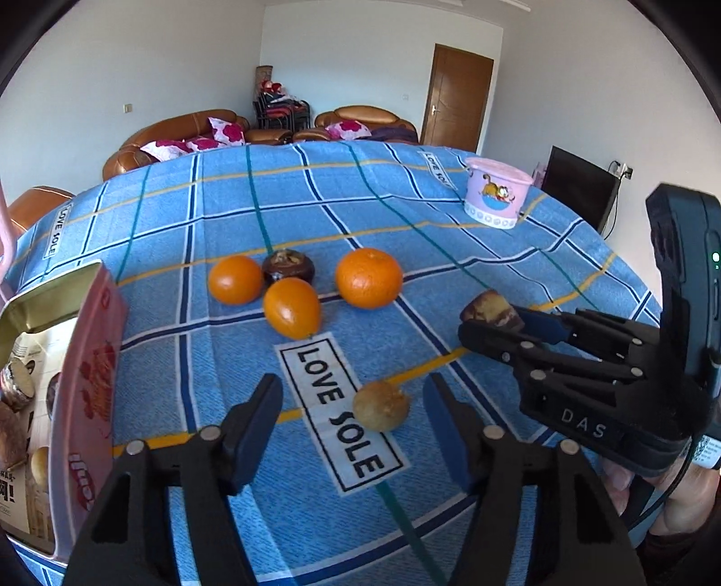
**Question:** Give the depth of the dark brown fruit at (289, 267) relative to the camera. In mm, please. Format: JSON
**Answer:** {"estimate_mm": 192}

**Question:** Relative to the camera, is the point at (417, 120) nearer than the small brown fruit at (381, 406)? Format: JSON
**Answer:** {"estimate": false}

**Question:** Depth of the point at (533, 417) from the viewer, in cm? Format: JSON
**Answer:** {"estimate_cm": 8.4}

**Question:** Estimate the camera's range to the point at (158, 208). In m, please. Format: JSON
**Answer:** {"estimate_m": 0.257}

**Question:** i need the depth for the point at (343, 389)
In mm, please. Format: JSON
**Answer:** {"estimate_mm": 147}

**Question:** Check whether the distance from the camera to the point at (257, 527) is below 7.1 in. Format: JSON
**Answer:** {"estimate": true}

